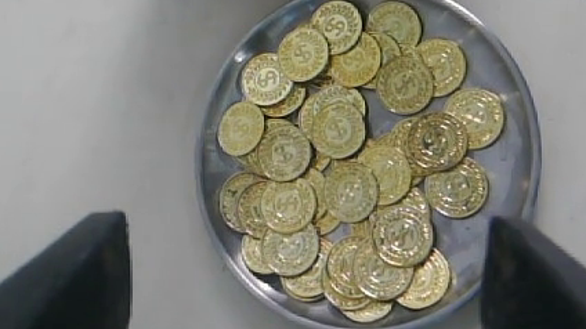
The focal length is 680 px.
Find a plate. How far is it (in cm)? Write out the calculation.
Position in the image: (510, 162)
Edges: (262, 300), (470, 12)
Size in pixels = √((470 - 262)² + (300 - 12)²) = 355 px
Physical size ≈ 20.0 cm
Distance = focal length · physical size / size in pixels = 680 · 20.0 / 355 = 38.3 cm
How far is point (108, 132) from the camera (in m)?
0.462
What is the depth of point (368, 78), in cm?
40.1
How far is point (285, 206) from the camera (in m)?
0.397
